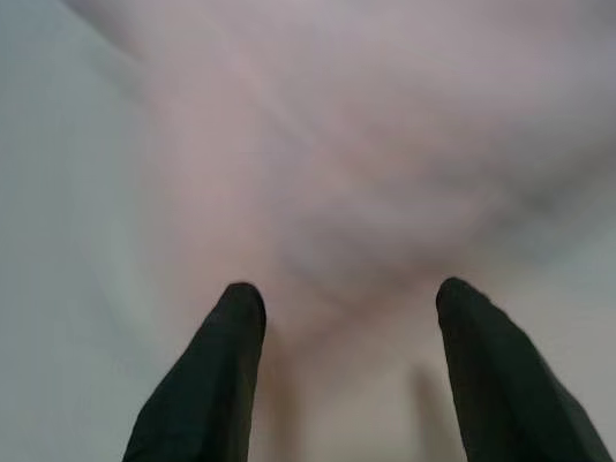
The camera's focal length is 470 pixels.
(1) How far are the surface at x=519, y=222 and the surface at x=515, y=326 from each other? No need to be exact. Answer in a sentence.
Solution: Measured in 3D, the distance from the surface at x=519, y=222 to the surface at x=515, y=326 is 5 inches.
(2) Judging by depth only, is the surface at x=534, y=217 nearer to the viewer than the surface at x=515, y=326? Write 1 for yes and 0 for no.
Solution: 0
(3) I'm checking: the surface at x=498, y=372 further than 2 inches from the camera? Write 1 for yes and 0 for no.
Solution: 1
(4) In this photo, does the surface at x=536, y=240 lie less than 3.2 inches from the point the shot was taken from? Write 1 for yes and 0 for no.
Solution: 0
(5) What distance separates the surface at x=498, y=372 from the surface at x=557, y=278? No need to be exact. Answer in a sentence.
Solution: The direct distance between the surface at x=498, y=372 and the surface at x=557, y=278 works out to 5 inches.
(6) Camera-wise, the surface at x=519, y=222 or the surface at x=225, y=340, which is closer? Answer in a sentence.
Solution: Of the two, the surface at x=519, y=222 and the surface at x=225, y=340, the one nearest the camera is the surface at x=225, y=340.
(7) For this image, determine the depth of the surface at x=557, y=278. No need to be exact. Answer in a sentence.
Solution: Along the camera's viewing axis, the surface at x=557, y=278 is 7 inches out.
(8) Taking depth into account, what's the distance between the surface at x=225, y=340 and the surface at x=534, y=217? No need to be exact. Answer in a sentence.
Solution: The segment joining the surface at x=225, y=340 and the surface at x=534, y=217 has a length of 7 inches.
